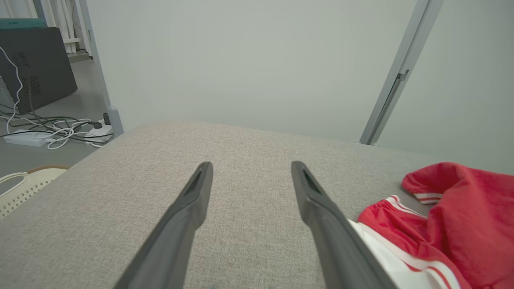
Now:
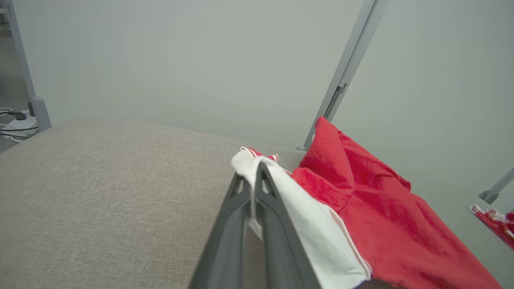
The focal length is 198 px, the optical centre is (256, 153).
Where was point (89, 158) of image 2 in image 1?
[167, 153]
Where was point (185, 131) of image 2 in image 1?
[242, 128]
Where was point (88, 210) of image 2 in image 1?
[173, 196]
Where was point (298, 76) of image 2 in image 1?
[351, 67]
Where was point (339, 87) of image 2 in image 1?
[400, 74]
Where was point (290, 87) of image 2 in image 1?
[342, 79]
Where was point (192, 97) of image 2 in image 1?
[243, 98]
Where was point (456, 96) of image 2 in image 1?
out of view
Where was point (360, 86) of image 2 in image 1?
[424, 72]
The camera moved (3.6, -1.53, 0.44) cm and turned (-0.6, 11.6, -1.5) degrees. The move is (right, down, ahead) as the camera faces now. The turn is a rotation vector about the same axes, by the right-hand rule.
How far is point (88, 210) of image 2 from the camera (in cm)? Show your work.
In image 1: (173, 196)
Lens distortion: too large to triangulate
Depth ≈ 21.3 cm
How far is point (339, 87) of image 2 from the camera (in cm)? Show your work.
In image 1: (400, 74)
Lens distortion: small
Corrected for the turn = (400, 74) rotated by (0.6, -11.6, 1.5) degrees = (348, 84)
Parallax in x = 348 − 339 = 9 px, too small to triangulate
Depth ≈ 68.1 cm
